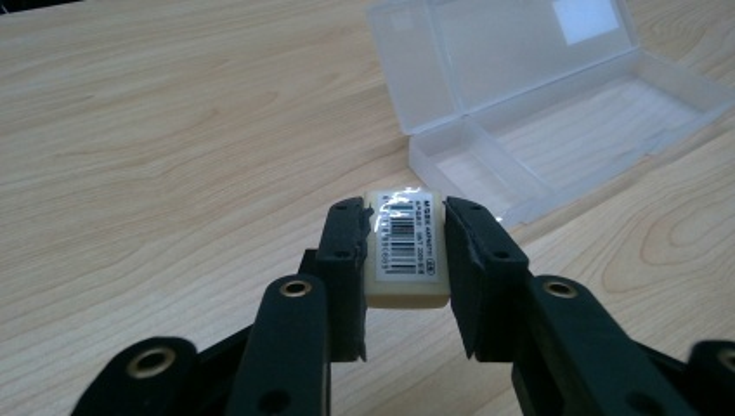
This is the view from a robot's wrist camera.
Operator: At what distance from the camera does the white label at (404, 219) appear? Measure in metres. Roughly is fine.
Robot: 0.11 metres
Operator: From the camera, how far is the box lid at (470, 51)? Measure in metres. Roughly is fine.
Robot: 0.22 metres
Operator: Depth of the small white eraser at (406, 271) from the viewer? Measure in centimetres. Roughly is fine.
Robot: 9 centimetres
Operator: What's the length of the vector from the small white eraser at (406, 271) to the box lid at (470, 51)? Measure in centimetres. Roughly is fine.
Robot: 18 centimetres
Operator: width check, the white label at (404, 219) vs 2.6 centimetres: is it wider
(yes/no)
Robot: no
